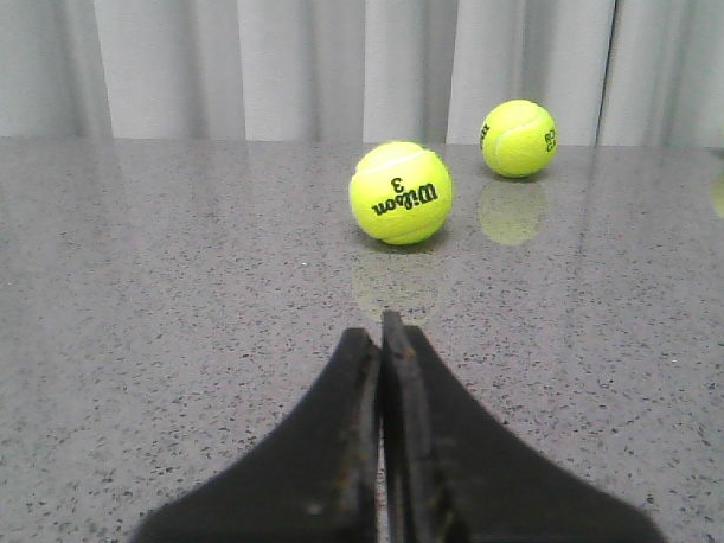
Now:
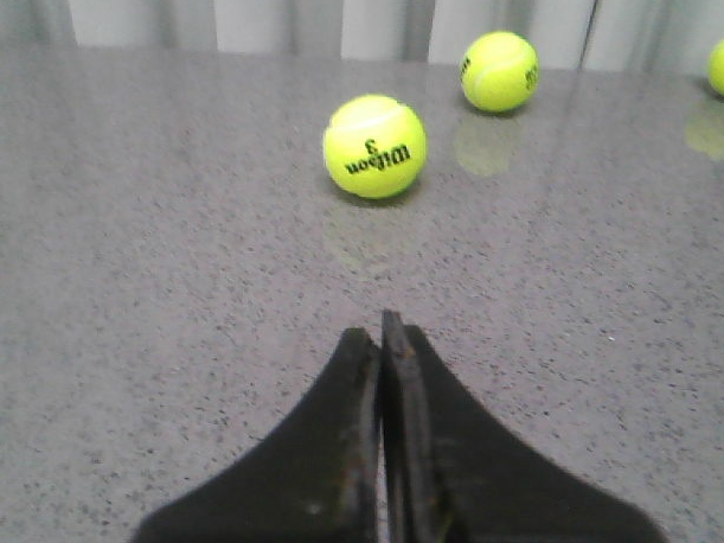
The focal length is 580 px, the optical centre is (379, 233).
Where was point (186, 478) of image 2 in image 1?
hidden
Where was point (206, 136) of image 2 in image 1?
[235, 202]
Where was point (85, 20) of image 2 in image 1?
[124, 116]
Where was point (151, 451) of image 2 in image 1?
[169, 469]
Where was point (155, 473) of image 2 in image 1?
[173, 491]
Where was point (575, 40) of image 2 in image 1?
[589, 119]
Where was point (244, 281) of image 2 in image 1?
[272, 316]
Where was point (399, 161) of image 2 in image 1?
[427, 201]
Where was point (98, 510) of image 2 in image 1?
[107, 529]
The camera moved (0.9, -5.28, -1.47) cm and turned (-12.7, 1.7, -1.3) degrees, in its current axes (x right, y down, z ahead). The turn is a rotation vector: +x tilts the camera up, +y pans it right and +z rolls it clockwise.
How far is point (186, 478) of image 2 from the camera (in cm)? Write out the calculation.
Same point in image 1: hidden, so can't triangulate
Estimated depth ~ 22.9 cm
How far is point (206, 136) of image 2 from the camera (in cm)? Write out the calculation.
Same point in image 1: (235, 202)
Lens distortion: small
Corrected for the turn = (235, 202) rotated by (12.7, -1.7, 1.3) degrees = (213, 65)
Disparity in y = 65 - 136 = -71 px
Pixels from centre = 65 - 233 = -168 px
Depth = (focal length * move down - pixels from centre * move ahead) / disparity = (580 * (-5.28) - (-168) * (-1.47)) / (-71) = (-3062.4 - 246.96) / (-71) = -3309.36 / (-71) = 46.6 cm
